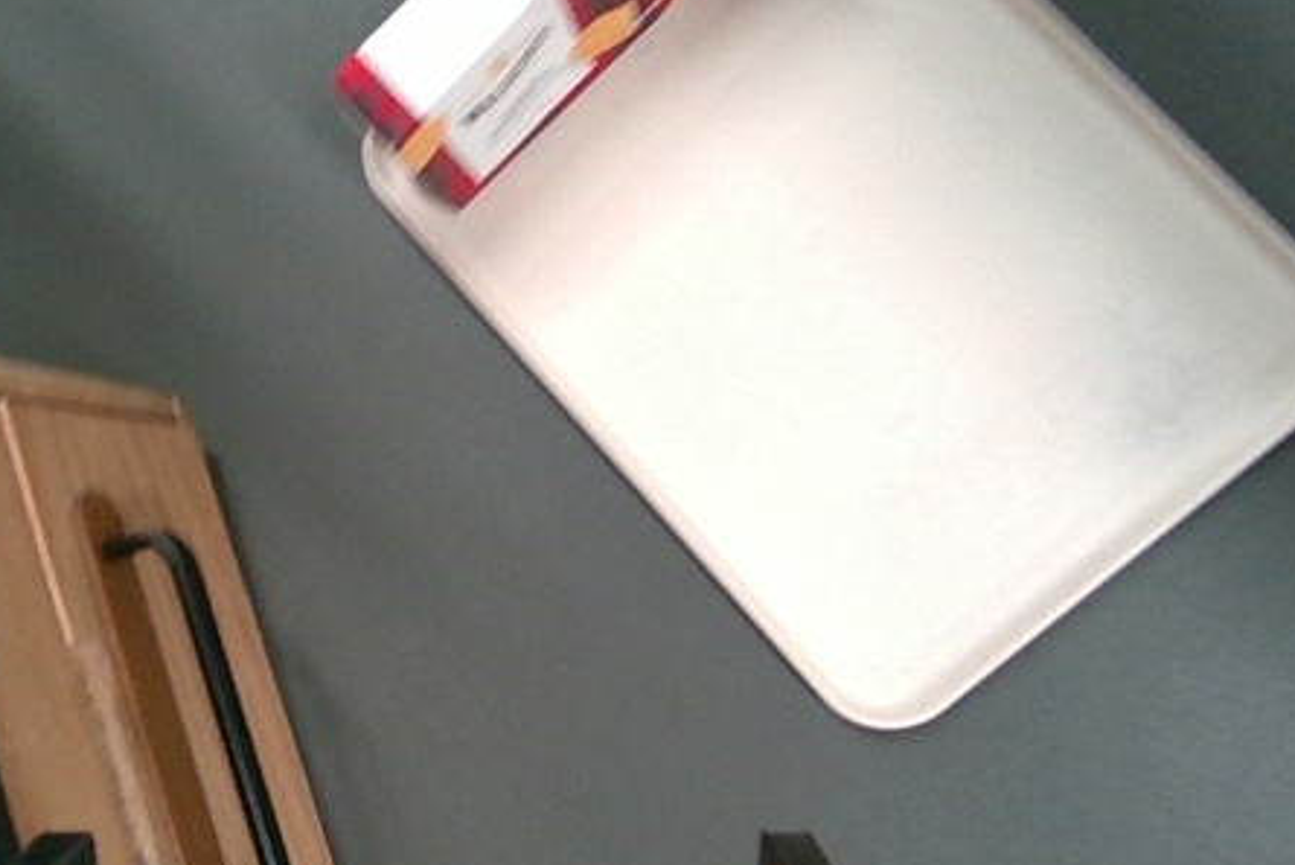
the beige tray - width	27.3 centimeters
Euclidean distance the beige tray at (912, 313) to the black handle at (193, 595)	33.1 centimeters
